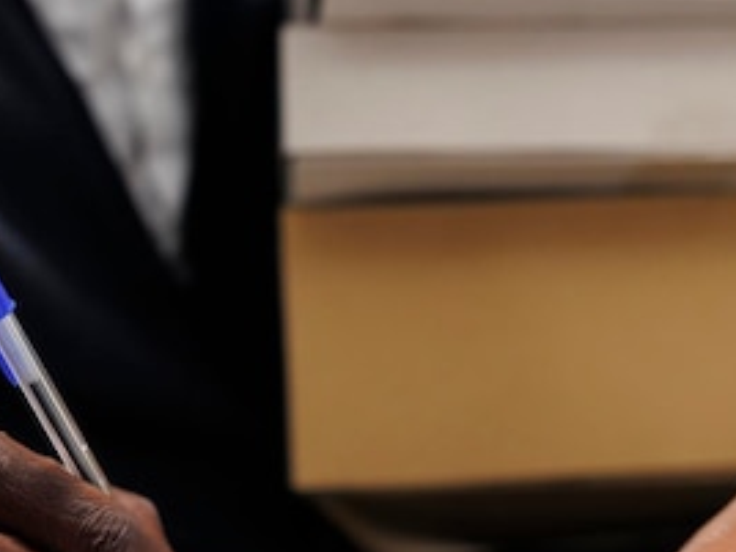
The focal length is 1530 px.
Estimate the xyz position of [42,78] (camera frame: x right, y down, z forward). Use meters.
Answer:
(-0.17, -0.11, 0.83)

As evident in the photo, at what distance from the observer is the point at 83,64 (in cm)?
87

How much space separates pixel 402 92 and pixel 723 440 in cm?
24

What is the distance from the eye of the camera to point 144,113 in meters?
0.87

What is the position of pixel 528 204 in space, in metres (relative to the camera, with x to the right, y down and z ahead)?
(0.08, -0.04, 0.76)

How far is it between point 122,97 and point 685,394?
0.36 meters

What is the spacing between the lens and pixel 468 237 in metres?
0.76

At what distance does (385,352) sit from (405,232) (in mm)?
60

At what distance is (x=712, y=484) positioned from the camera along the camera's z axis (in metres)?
0.80

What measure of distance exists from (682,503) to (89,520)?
480mm

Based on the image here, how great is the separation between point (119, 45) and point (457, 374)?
0.94 feet

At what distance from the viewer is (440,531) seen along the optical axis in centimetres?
86

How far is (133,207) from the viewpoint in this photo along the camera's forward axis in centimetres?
85

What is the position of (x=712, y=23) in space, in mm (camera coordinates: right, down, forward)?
(167, -122, 743)

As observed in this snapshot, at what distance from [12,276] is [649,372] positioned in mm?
342

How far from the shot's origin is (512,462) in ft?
2.46

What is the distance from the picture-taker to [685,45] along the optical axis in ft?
2.43

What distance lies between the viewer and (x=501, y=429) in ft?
2.46
